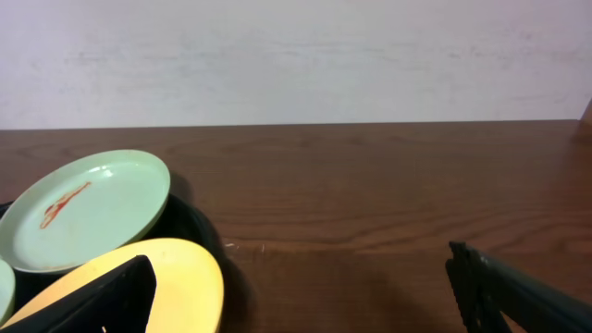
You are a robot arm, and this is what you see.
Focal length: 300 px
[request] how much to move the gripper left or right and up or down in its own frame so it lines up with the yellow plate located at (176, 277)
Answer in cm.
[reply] In the tool frame, pointing the fingers straight at the yellow plate located at (176, 277) calls for a shift of 10 centimetres left and 13 centimetres down.
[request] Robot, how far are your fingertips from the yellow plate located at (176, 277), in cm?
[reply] Around 21 centimetres to the yellow plate located at (176, 277).
